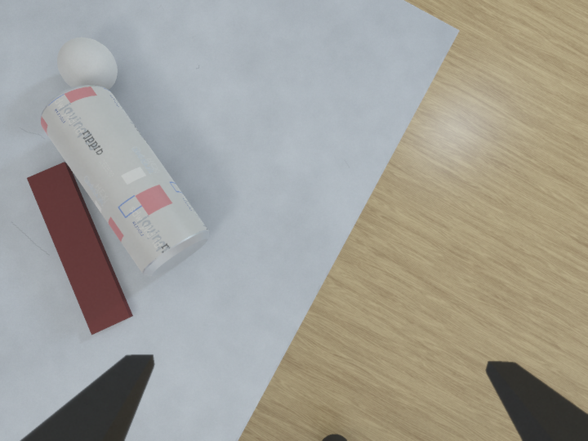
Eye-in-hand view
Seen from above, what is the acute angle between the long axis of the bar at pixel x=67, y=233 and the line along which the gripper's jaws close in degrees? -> 64
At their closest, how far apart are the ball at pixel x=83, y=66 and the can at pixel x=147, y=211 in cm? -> 0.5
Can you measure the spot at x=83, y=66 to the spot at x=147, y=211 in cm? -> 11.9
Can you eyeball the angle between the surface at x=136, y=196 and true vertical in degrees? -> 79
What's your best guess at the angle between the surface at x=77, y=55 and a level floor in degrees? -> 9
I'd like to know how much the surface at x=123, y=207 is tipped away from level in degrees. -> 13
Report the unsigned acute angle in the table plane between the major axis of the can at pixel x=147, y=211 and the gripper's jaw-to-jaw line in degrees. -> 53
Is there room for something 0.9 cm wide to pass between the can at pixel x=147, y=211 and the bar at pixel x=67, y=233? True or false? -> True
